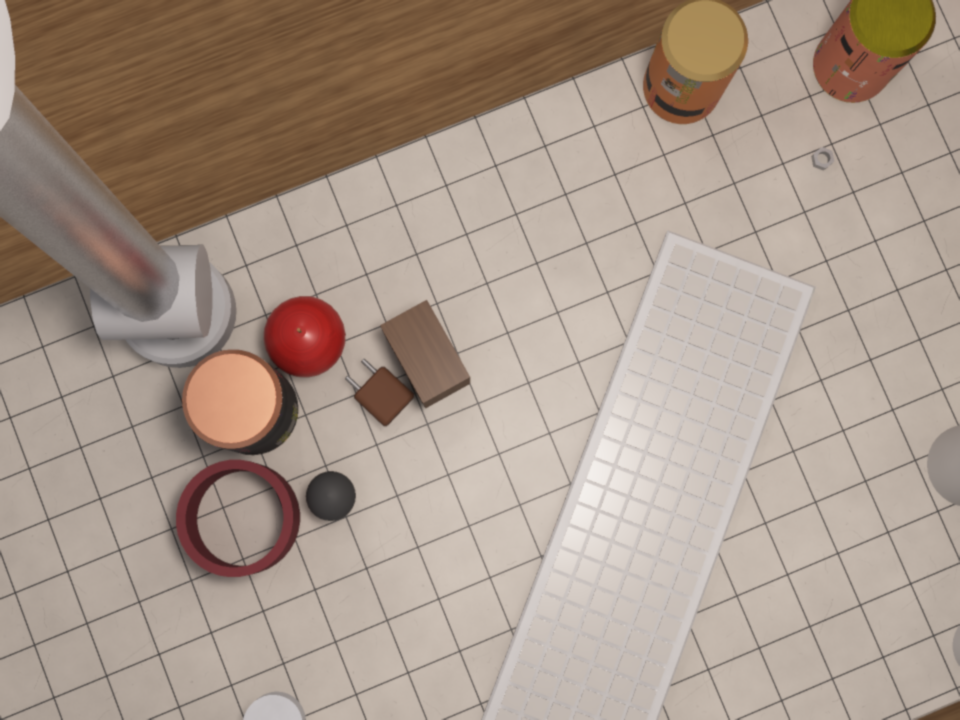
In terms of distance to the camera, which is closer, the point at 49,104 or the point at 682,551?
the point at 682,551

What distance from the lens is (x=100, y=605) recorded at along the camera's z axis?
1.115m

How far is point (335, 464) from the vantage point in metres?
1.129

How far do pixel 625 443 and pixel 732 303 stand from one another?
144mm

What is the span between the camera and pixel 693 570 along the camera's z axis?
1105 millimetres

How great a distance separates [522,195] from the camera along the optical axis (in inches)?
45.55

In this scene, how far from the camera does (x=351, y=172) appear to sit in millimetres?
1158

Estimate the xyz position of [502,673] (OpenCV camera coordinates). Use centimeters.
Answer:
(1.8, 24.8, 109.7)

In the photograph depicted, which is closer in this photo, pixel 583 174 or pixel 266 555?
pixel 266 555

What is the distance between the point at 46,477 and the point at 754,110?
2.165ft

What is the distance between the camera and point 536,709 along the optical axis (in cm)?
109.1

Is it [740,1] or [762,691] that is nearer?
[762,691]

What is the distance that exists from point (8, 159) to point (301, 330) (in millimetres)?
438

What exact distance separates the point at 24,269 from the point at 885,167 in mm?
1336

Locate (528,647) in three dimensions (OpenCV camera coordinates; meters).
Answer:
(0.038, 0.228, 1.097)

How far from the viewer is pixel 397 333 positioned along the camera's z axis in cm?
108.6

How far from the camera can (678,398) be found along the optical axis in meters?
1.121
